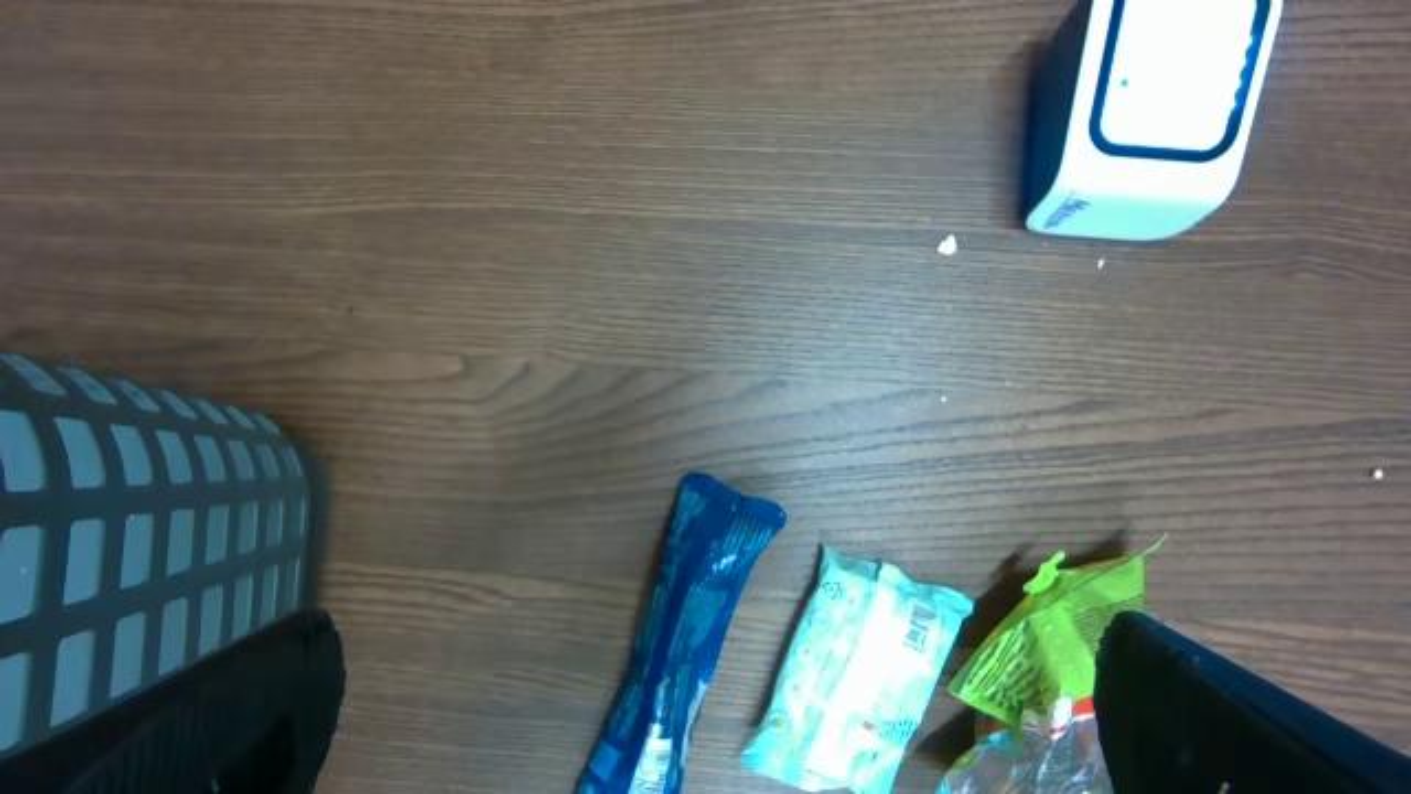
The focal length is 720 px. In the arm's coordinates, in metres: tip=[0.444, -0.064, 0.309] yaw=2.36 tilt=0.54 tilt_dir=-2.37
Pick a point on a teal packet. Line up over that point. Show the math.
Teal packet: at (878, 627)
Where the gripper would land: (699, 508)
Error right in the image ≈ 0.094 m
Error up in the image ≈ -0.060 m
Image right, in the arm's axes = (cos(yaw), sin(yaw)) = (cos(2.36), sin(2.36)) = (-0.710, 0.704)
Image up, in the arm's axes = (-sin(yaw), cos(yaw)) = (-0.704, -0.710)
Move = error right × image right + error up × image up = 0.094 × (-0.710, 0.704) + (-0.060) × (-0.704, -0.710) = (-0.025, 0.109) m
New position = tip + move = (0.444, -0.064) + (-0.025, 0.109) = (0.419, 0.045) m
Length of the move = √((-0.025)² + 0.109²) = 0.112 m
Lined up before the move (within 0.02 m)? 0.112 ≥ 0.02, so no
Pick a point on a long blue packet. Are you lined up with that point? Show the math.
Long blue packet: at (728, 526)
Where the gripper would land: (699, 508)
Error right in the image ≈ 0.016 m
Error up in the image ≈ -0.009 m
Image right, in the arm's axes = (cos(yaw), sin(yaw)) = (cos(2.36), sin(2.36)) = (-0.710, 0.704)
Image up, in the arm's axes = (-sin(yaw), cos(yaw)) = (-0.704, -0.710)
Move = error right × image right + error up × image up = 0.016 × (-0.710, 0.704) + (-0.009) × (-0.704, -0.710) = (-0.005, 0.018) m
New position = tip + move = (0.444, -0.064) + (-0.005, 0.018) = (0.439, -0.046) m
Length of the move = √((-0.005)² + 0.018²) = 0.019 m
Lined up (within 0.02 m)? 0.019 < 0.02, so yes
